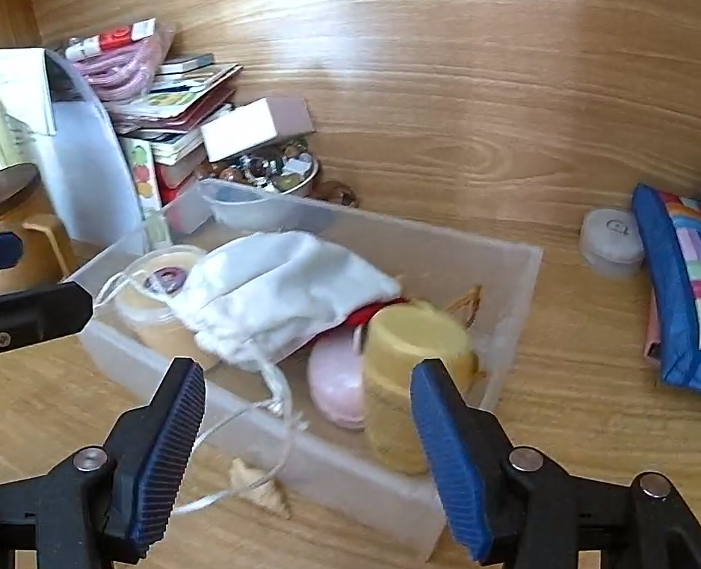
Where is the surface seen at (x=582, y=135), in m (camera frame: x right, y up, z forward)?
(0.198, 0.121, 0.340)

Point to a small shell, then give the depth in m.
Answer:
[258, 484], 0.220 m

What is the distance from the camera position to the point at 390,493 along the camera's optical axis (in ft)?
0.526

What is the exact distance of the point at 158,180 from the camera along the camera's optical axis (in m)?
0.366

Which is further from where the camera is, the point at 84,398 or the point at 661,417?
the point at 84,398

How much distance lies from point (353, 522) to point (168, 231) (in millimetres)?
242

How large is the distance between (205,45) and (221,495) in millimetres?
392

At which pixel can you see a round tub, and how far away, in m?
[155, 305], 0.252 m

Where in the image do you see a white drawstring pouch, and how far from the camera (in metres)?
[281, 283], 0.219 metres

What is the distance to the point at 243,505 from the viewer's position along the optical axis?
22.3 cm

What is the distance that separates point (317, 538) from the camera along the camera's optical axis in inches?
8.22

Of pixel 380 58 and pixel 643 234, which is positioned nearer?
pixel 643 234

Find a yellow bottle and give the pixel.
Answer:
(402, 380)

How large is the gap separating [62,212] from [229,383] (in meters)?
0.295

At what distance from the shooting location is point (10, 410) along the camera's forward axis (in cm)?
26.2

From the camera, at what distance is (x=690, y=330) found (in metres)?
0.218

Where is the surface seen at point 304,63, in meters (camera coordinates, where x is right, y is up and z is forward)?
(-0.038, 0.198, 0.378)

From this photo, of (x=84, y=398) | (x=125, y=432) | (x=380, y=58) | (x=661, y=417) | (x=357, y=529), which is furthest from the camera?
(x=380, y=58)

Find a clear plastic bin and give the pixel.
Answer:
(513, 283)

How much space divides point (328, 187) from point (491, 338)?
8.47 inches

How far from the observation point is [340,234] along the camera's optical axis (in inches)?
12.32

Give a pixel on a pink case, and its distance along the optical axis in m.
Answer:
(338, 380), 0.239 m

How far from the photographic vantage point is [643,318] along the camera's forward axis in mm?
306
